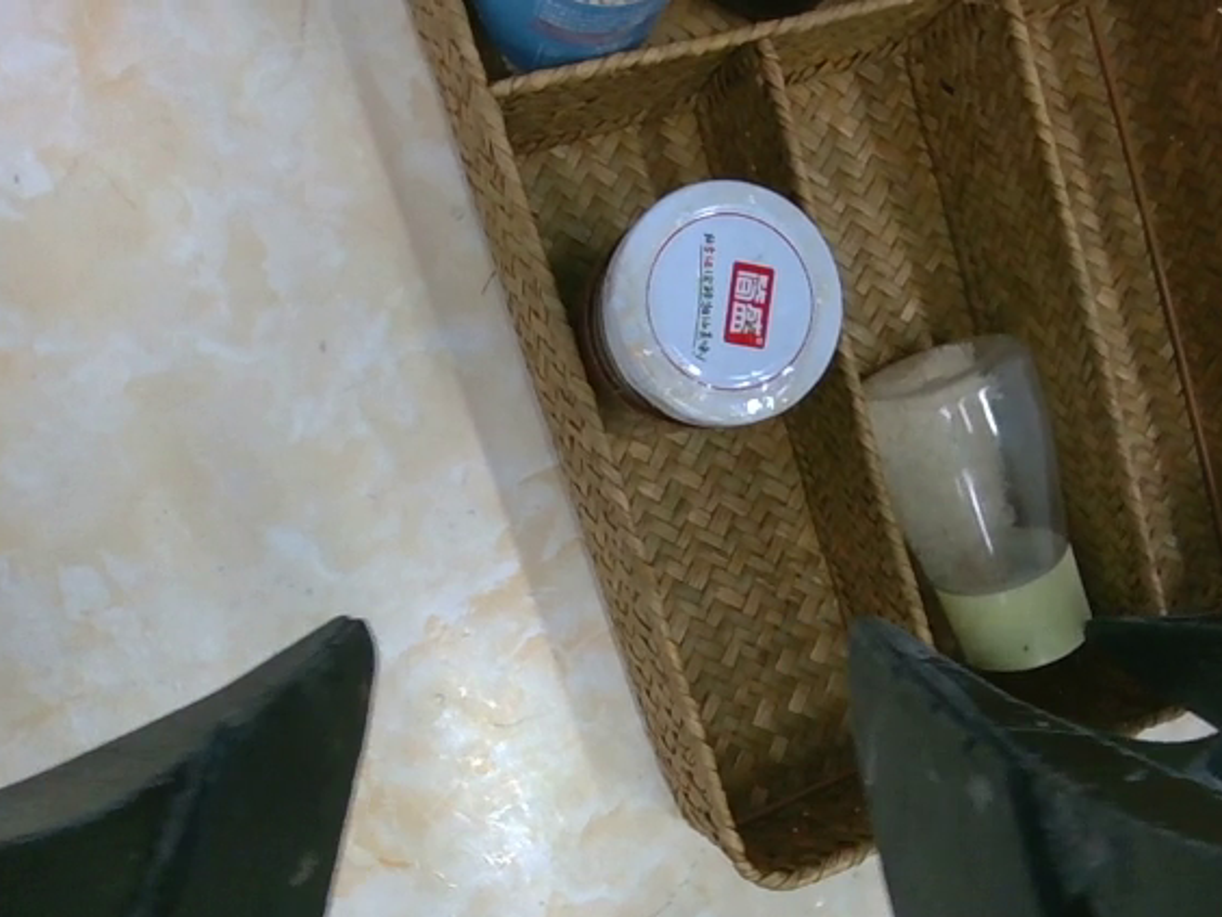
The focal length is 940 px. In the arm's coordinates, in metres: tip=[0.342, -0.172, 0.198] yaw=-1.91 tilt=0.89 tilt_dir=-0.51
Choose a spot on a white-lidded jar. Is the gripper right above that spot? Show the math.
White-lidded jar: at (716, 293)
Where the gripper would land: (499, 577)
Offset right in the picture ~ 0.044 m
Offset up in the picture ~ 0.076 m
Picture right, in the arm's axes = (cos(yaw), sin(yaw)) = (cos(-1.91), sin(-1.91)) = (-0.333, -0.943)
Picture up, in the arm's axes = (-sin(yaw), cos(yaw)) = (0.943, -0.333)
Move = offset right * picture right + offset up * picture up = 0.044 * (-0.333, -0.943) + 0.076 * (0.943, -0.333) = (0.057, -0.067) m
New position = tip + move = (0.342, -0.172) + (0.057, -0.067) = (0.399, -0.239) m
Distance to move = sqrt(0.057**2 + (-0.067)**2) = 0.088 m
Lined up (within 0.02 m)? 0.088 >= 0.02, so no
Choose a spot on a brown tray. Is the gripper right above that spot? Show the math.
Brown tray: at (1015, 146)
Where the gripper would land: (499, 577)
Offset right in the picture ~ 0.164 m
Offset up in the picture ~ 0.143 m
Picture right, in the arm's axes = (cos(yaw), sin(yaw)) = (cos(-1.91), sin(-1.91)) = (-0.333, -0.943)
Picture up, in the arm's axes = (-sin(yaw), cos(yaw)) = (0.943, -0.333)
Move = offset right * picture right + offset up * picture up = 0.164 * (-0.333, -0.943) + 0.143 * (0.943, -0.333) = (0.080, -0.202) m
New position = tip + move = (0.342, -0.172) + (0.080, -0.202) = (0.422, -0.374) m
Distance to move = sqrt(0.080**2 + (-0.202)**2) = 0.217 m
Lined up (within 0.02 m)? 0.217 >= 0.02, so no
